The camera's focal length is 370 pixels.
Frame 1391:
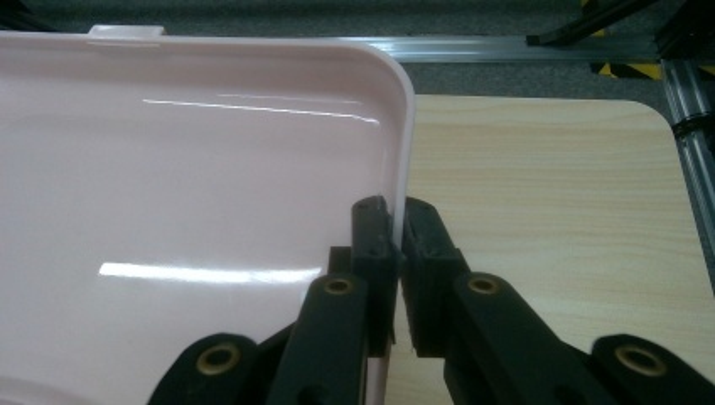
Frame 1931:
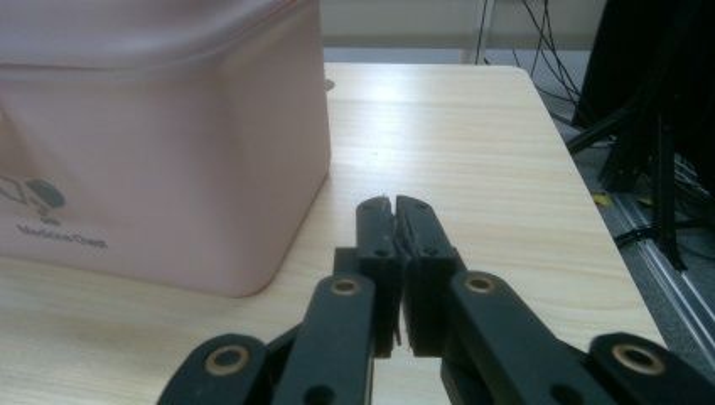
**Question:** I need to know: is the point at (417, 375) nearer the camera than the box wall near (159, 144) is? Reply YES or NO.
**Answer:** NO

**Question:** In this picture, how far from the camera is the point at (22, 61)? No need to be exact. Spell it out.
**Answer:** Twelve centimetres

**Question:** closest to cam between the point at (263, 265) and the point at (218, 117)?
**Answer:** The point at (218, 117)

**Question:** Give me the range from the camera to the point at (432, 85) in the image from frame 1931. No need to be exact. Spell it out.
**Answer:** Forty-two centimetres

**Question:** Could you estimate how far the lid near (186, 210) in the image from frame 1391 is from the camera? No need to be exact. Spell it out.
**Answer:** Seventeen centimetres

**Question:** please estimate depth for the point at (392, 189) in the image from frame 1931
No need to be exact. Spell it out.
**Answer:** Twenty-seven centimetres

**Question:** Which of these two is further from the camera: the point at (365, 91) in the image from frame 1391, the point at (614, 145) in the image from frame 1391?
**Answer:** The point at (614, 145) in the image from frame 1391

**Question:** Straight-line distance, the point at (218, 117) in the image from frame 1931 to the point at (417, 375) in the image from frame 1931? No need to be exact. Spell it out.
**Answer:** Fourteen centimetres

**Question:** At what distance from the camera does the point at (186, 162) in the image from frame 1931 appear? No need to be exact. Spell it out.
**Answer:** Fourteen centimetres

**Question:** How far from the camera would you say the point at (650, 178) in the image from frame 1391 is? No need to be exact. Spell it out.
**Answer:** Twenty-three centimetres

